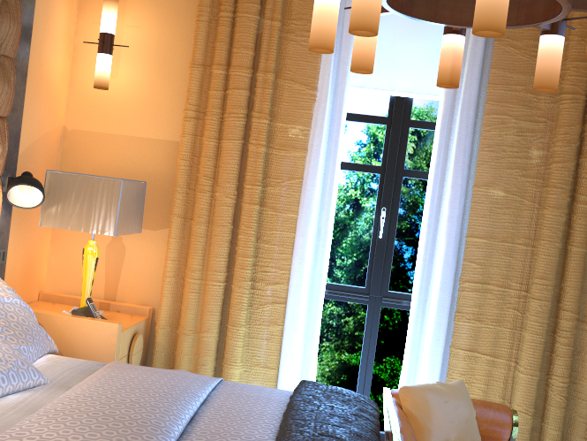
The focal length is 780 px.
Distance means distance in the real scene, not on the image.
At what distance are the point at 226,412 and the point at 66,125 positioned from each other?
2.35m

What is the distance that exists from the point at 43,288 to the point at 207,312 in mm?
1090

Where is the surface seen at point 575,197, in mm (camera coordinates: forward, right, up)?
(4296, 1509, 123)

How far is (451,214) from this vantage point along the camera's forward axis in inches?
172

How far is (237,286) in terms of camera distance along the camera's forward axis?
174 inches

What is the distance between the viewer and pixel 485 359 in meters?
4.39

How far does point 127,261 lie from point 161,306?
41 centimetres

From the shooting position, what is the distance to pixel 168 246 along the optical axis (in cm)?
446

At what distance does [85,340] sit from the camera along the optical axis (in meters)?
3.99

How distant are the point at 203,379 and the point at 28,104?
1812 millimetres

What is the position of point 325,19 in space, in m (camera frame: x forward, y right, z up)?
(2.64, 0.11, 0.67)

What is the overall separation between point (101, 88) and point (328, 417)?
2.45 meters

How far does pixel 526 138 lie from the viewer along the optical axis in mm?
4345

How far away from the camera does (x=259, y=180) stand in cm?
440

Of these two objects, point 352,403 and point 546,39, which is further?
point 352,403

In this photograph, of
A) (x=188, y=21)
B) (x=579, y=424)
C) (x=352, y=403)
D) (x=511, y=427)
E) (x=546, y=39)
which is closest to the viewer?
(x=546, y=39)

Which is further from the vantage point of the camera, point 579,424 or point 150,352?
point 150,352

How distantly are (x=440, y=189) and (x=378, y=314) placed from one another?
2.93 ft

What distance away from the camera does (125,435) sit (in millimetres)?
2569

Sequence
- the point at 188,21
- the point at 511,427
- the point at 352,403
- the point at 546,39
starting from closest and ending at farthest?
the point at 546,39 < the point at 352,403 < the point at 511,427 < the point at 188,21

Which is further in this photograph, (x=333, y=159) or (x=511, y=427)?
(x=333, y=159)

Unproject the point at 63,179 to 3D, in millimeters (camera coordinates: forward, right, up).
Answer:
(4001, -1192, 211)

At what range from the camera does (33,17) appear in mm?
4096
